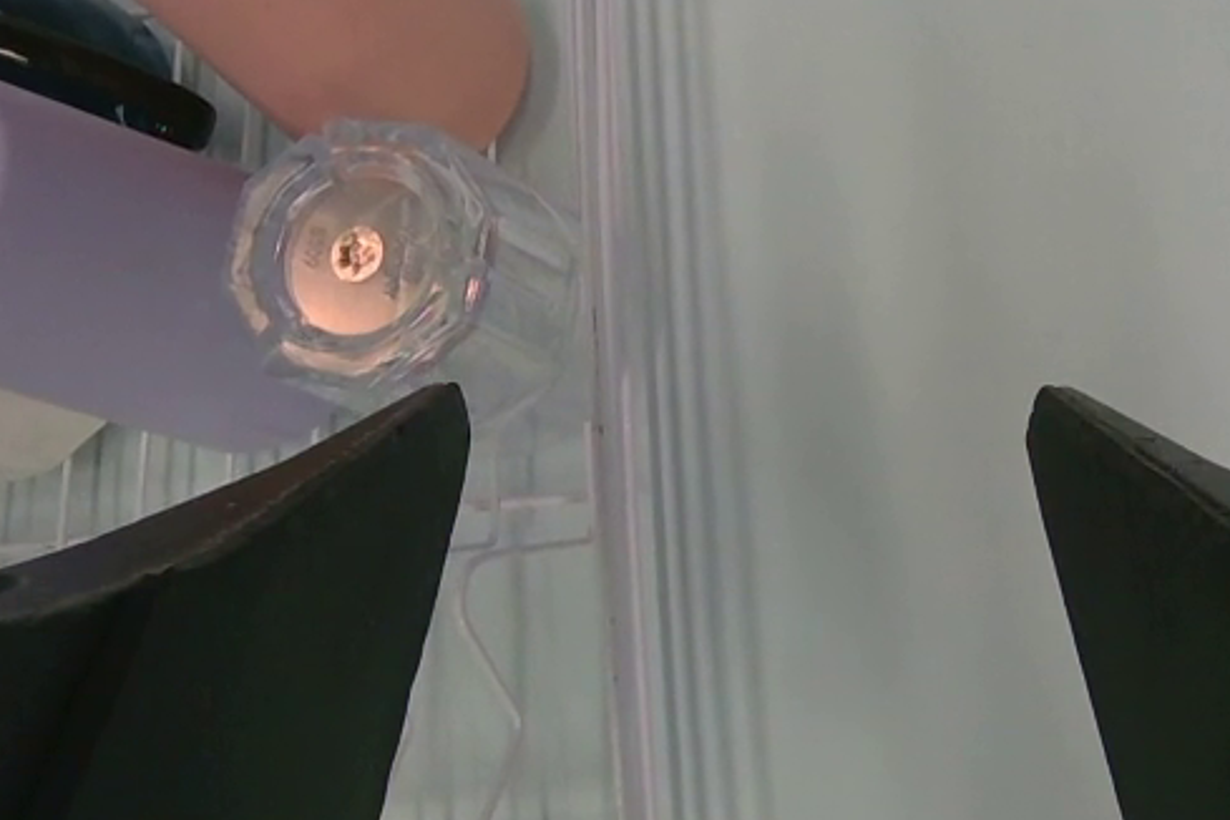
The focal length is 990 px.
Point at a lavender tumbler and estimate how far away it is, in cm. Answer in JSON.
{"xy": [84, 230], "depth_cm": 21.0}
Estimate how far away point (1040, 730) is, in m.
0.285
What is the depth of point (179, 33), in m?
0.247
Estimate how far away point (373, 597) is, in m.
0.115
